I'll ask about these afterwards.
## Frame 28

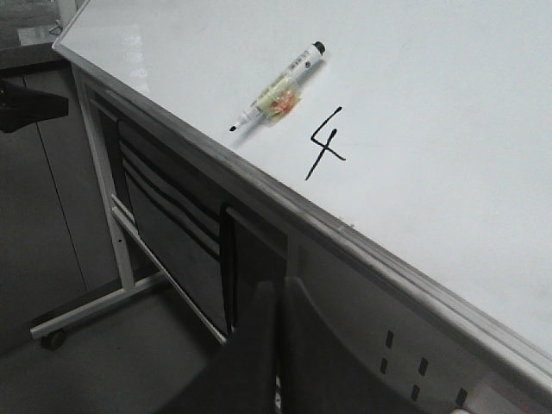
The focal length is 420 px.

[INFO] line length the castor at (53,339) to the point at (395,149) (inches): 50.0
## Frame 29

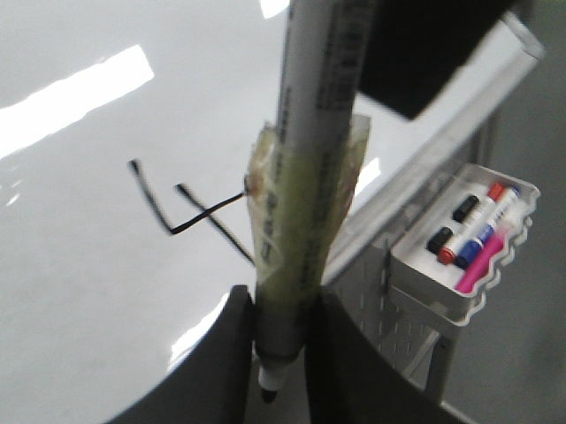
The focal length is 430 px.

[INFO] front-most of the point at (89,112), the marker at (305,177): marker at (305,177)
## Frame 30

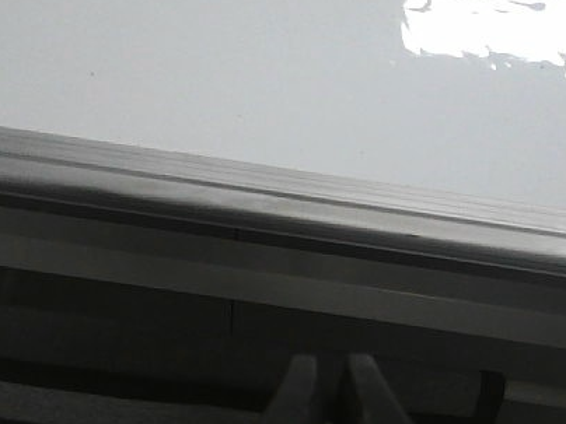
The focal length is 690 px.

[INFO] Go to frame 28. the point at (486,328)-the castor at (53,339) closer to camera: point at (486,328)
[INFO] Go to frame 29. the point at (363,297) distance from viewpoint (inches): 17.4
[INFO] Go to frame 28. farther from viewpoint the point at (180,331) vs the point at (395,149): point at (180,331)
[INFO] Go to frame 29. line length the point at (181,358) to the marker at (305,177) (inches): 5.5
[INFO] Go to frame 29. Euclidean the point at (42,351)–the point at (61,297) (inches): 0.8
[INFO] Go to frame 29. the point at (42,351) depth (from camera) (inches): 6.9
